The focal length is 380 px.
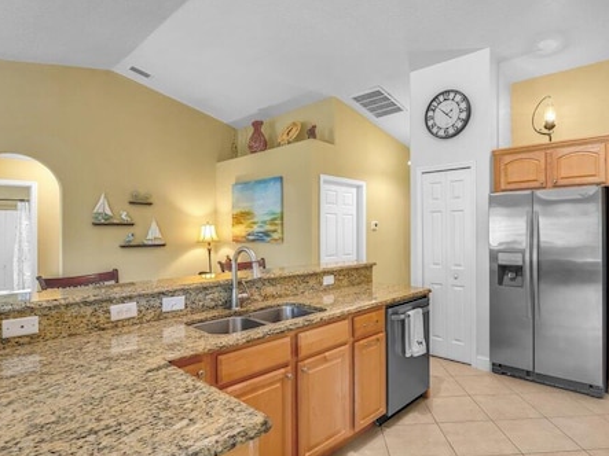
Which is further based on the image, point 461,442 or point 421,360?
point 421,360

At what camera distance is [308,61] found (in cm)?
412

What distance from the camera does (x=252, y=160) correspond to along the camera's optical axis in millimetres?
5650

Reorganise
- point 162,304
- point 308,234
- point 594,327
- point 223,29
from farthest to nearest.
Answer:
point 308,234 → point 223,29 → point 594,327 → point 162,304

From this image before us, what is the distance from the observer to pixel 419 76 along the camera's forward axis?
3.84m

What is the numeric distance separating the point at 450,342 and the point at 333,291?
160cm

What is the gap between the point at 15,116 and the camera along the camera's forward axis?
4789 millimetres

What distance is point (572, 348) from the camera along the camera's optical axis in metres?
2.77

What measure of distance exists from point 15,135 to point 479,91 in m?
5.11

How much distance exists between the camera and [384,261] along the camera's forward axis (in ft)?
18.7

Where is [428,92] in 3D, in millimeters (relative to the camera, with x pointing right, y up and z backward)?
(1277, 1379, -3762)

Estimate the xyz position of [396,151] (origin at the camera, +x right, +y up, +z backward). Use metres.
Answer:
(1.51, 1.22, -5.97)

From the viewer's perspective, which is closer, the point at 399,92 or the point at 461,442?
the point at 461,442

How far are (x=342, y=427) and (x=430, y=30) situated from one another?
3.17 meters

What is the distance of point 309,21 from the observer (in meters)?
3.43

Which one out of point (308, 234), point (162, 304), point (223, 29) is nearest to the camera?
point (162, 304)

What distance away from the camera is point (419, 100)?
382 cm

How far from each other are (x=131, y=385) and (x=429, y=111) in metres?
3.52

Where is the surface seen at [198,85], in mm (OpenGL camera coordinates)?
(-1377, 1900, -5287)

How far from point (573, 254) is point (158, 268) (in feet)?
16.8

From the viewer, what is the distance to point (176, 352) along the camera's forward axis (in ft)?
5.02

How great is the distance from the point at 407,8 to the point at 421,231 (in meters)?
2.00
